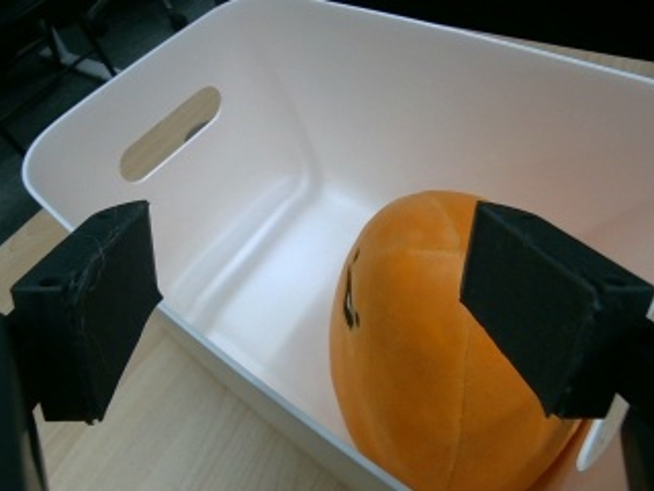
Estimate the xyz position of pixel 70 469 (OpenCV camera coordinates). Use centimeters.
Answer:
(-15.4, 13.5, 25.1)

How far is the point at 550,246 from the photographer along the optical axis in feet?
0.28

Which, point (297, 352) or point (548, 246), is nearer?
point (548, 246)

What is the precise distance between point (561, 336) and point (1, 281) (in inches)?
15.61

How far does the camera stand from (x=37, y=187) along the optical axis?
0.20 m

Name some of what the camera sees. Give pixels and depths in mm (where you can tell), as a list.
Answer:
- ball (424, 346)
- bin (281, 154): 335 mm

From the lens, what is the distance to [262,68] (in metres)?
0.29

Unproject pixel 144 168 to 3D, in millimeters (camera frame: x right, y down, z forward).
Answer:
(-171, -71, 398)

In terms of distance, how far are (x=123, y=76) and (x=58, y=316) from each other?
0.21 m

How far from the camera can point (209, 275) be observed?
1.032ft

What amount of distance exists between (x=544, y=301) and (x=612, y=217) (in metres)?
0.19

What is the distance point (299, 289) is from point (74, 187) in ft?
0.51

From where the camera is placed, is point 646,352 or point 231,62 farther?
point 231,62

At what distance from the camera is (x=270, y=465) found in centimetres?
24.8

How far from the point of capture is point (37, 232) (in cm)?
36.0

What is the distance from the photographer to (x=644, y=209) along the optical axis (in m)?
0.22

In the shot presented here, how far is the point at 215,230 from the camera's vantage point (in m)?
0.32
